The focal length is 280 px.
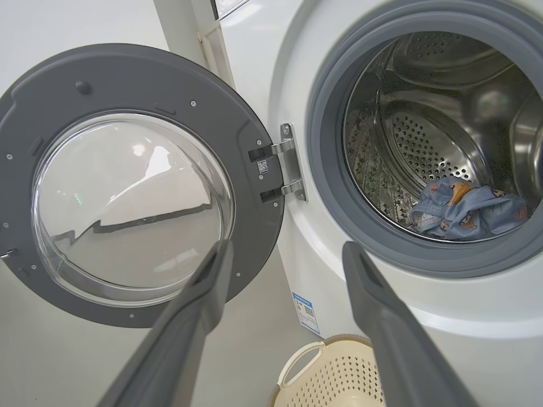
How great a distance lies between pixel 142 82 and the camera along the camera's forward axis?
0.365 metres

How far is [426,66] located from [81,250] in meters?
0.676

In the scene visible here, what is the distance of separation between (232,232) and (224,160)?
4.70 inches

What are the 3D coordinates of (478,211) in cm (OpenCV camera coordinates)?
(29.0, 1.1, 37.2)

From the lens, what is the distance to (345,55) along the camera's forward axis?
321 mm

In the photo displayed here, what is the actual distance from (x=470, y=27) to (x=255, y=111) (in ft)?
0.998

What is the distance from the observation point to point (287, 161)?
1.529ft

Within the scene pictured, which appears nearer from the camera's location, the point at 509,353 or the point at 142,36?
the point at 509,353

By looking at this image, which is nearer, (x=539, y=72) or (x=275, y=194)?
(x=539, y=72)

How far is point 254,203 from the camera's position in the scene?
0.456 m

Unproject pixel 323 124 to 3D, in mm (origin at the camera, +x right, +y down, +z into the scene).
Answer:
(77, -116, 400)

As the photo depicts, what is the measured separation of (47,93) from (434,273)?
21.87 inches

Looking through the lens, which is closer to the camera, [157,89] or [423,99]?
[157,89]

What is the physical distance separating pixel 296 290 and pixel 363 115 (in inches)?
16.80

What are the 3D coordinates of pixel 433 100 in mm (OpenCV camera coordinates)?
(331, -210, 546)

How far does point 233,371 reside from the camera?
25.06 inches

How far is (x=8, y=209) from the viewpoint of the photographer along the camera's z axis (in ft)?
1.246

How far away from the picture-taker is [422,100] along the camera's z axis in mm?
559

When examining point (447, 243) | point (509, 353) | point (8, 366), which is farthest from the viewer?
point (8, 366)

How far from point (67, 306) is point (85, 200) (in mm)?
186

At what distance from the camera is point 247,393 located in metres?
0.574

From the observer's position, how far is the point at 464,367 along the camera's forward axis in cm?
36.1

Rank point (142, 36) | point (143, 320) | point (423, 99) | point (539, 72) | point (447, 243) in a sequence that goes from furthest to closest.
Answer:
point (142, 36) > point (423, 99) > point (143, 320) > point (447, 243) > point (539, 72)
